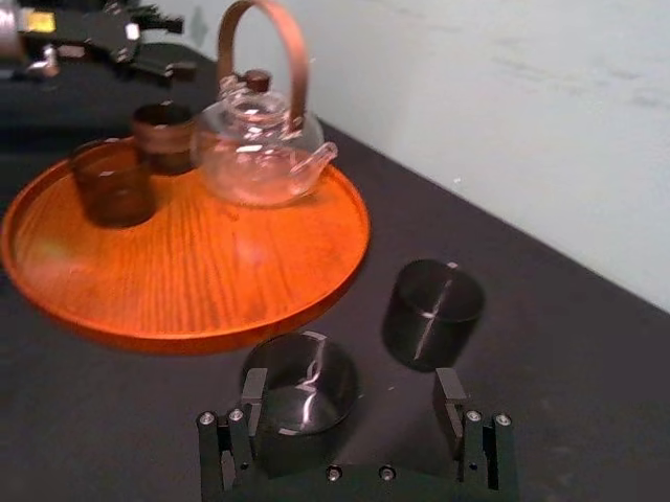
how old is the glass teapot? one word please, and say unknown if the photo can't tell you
unknown
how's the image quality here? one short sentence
it's a bit soft and grainy, but the main objects are still easy to make out.
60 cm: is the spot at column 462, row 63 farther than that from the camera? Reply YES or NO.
NO
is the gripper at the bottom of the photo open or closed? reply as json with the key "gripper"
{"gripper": "open"}
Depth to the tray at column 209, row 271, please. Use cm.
35.5
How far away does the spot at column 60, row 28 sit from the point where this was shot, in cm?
38.0
